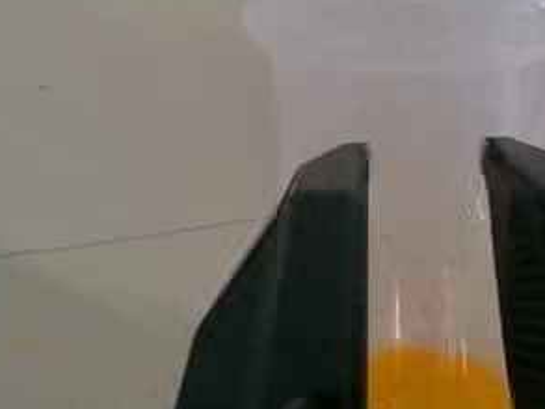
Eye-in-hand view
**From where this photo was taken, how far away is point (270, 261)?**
Approximately 70 mm.

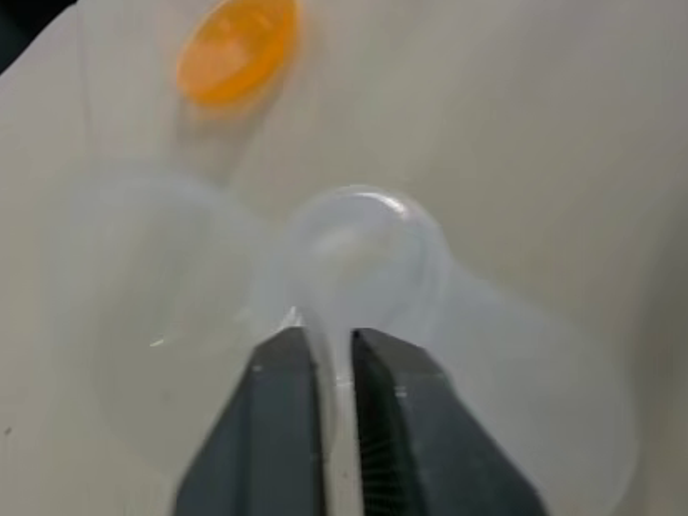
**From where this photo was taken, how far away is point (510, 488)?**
Approximately 65 mm.

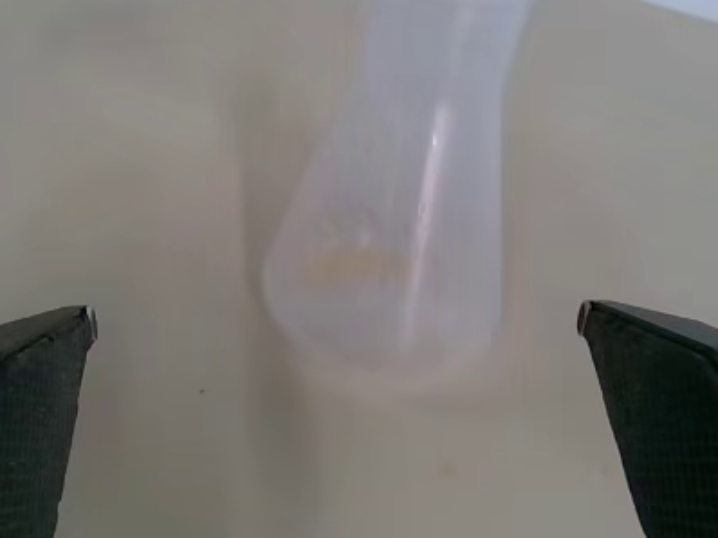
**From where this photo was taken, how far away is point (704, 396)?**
Approximately 76 mm.

